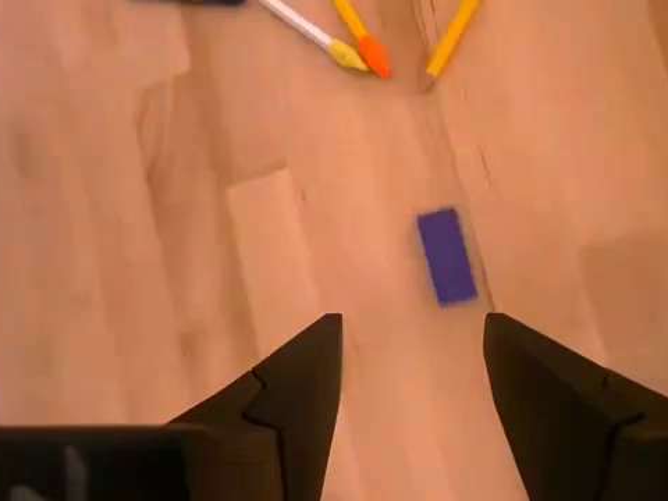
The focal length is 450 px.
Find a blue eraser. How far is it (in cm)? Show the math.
Position in the image: (439, 223)
Endpoints: (436, 212), (458, 301)
Size in pixels = sqrt((458 - 436)^2 + (301 - 212)^2) = 92 px
Physical size: about 4.8 cm
Distance = focal length * physical size / size in pixels = 450 * 4.8 / 92 = 23.5 cm
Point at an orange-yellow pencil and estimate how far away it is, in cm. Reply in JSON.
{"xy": [373, 53], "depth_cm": 24.3}
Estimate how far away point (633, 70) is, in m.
0.225
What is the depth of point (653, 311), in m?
0.219
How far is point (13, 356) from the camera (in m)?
0.285
